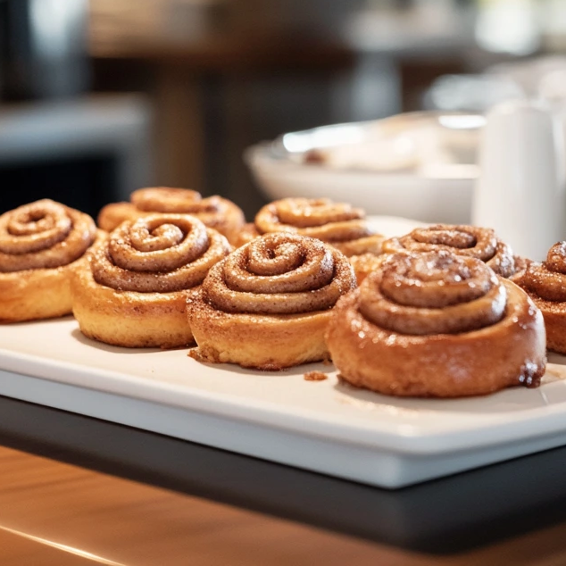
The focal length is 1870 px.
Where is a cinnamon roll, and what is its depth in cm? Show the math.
Pixel: (436, 328)
Endpoints: (330, 326), (542, 331)
Size in the image = sqrt((542 - 330)^2 + (331 - 326)^2) = 212 px
Real size ≈ 8.2 cm
Depth = focal length * real size / size in the image = 1870 * 8.2 / 212 = 72.3 cm
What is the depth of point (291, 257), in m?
0.797
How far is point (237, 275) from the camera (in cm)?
79.5
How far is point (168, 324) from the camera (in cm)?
81.4
